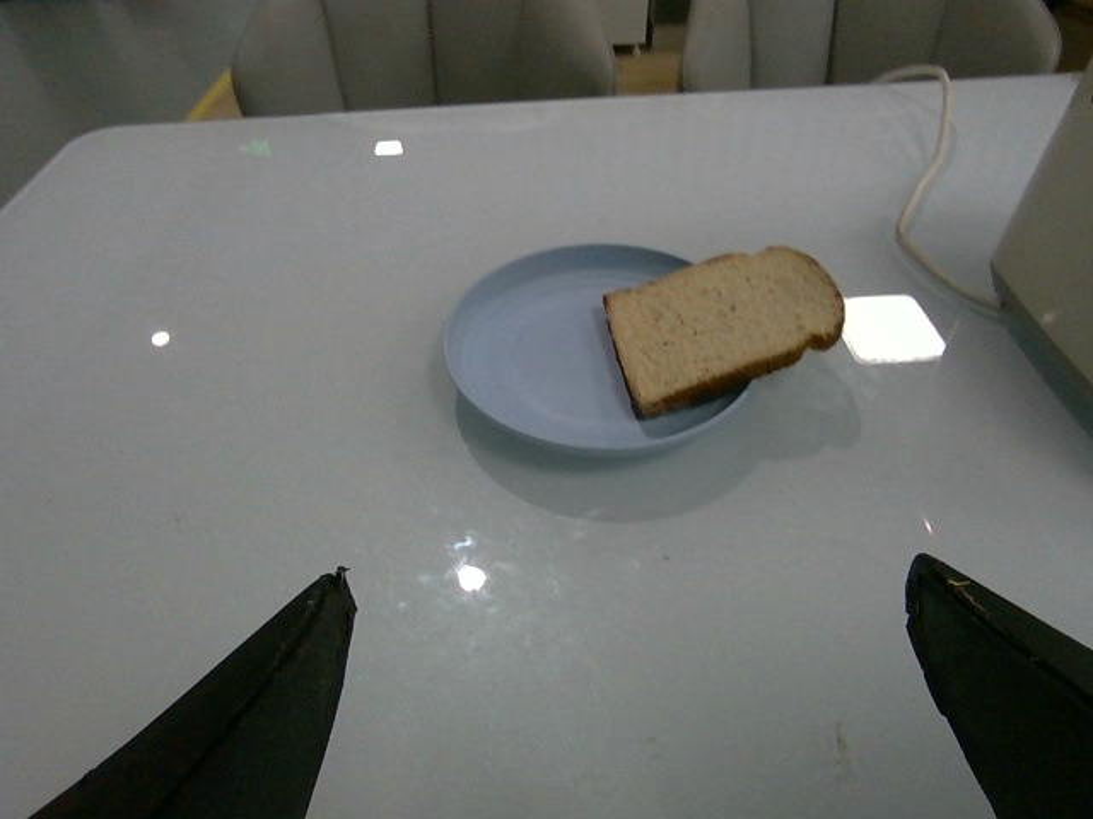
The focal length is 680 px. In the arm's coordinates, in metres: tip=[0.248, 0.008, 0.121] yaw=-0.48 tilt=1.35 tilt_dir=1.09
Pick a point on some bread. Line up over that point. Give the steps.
Bread: at (726, 319)
Going straight down, the gripper lands: below the image
Offset right in the image ~ 0.100 m
Offset up in the image ~ 0.278 m
Image right, in the arm's axes = (cos(yaw), sin(yaw)) = (cos(-0.48), sin(-0.48)) = (0.887, -0.462)
Image up, in the arm's axes = (-sin(yaw), cos(yaw)) = (0.462, 0.887)
Move = offset right * image right + offset up * image up = 0.100 * (0.887, -0.462) + 0.278 * (0.462, 0.887) = (0.217, 0.200) m
Target = tip + move = (0.248, 0.008) + (0.217, 0.200) = (0.465, 0.208) m
Length of the move = sqrt(0.217**2 + 0.200**2) = 0.295 m
Lined up before the move (within 0.02 m)? 0.295 >= 0.02, so no
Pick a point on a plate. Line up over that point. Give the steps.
Plate: at (530, 354)
Going straight down, the gripper lands: below the image
Offset right in the image ~ -0.017 m
Offset up in the image ~ 0.300 m
Image right, in the arm's axes = (cos(yaw), sin(yaw)) = (cos(-0.48), sin(-0.48)) = (0.887, -0.462)
Image up, in the arm's axes = (-sin(yaw), cos(yaw)) = (0.462, 0.887)
Move = offset right * image right + offset up * image up = -0.017 * (0.887, -0.462) + 0.300 * (0.462, 0.887) = (0.124, 0.274) m
Target = tip + move = (0.248, 0.008) + (0.124, 0.274) = (0.372, 0.282) m
Length of the move = sqrt(0.124**2 + 0.274**2) = 0.301 m
Lined up before the move (within 0.02 m)? 0.301 >= 0.02, so no
